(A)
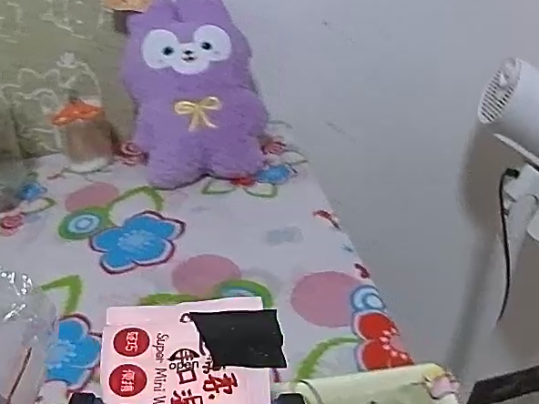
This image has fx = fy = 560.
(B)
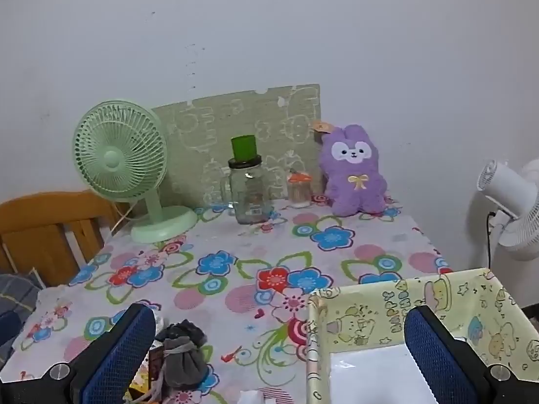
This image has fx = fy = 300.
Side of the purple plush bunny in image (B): right.
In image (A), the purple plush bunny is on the left.
